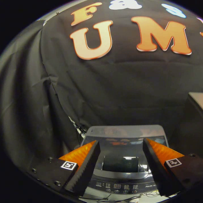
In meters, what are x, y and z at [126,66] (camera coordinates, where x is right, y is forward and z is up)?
(0.135, 0.468, 0.233)

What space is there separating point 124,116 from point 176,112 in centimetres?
40.8

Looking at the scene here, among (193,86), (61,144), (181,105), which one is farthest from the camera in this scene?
(61,144)

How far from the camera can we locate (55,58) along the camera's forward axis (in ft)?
1.877

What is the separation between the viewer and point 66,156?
9.1 cm

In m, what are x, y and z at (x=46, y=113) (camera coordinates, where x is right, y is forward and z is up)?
(-0.448, 0.621, -0.099)

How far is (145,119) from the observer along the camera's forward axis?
0.633 metres

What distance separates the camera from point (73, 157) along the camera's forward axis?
0.090 meters

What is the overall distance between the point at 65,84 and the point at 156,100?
0.687 metres

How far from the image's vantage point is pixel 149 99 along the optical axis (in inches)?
21.07

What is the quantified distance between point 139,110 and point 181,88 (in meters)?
0.350

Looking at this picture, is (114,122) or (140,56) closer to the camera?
(140,56)

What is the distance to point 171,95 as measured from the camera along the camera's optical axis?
17.88 inches

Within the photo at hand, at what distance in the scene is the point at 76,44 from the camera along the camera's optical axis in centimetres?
47.4

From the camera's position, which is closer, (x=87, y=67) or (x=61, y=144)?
(x=87, y=67)

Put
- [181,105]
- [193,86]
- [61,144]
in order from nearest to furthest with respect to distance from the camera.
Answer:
[193,86] → [181,105] → [61,144]

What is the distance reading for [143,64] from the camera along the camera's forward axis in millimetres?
426

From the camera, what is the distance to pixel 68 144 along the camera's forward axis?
0.853 metres

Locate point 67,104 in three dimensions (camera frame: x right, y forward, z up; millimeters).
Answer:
(-295, 746, -23)

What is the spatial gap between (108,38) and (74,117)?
2.494 feet

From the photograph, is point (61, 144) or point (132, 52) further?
point (61, 144)

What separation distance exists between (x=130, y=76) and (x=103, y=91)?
8.53 inches

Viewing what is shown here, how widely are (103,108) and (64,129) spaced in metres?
0.482
